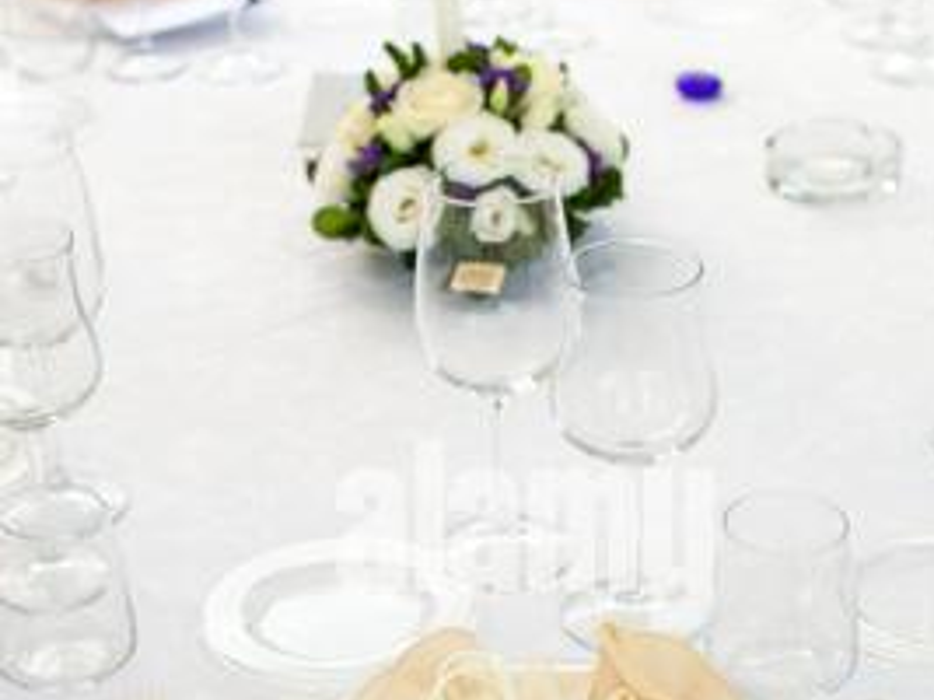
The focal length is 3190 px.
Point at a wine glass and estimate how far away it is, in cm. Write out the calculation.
Location: (494, 341)
Opposite edges: (491, 187), (501, 589)
Apparent size = sqrt((501 - 491)**2 + (589 - 187)**2) = 402 px
Real size ~ 21.4 cm
Distance = focal length * real size / apparent size = 3190 * 21.4 / 402 = 169.8 cm
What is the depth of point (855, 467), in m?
1.870
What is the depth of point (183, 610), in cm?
173.5
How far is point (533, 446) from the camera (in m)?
1.902
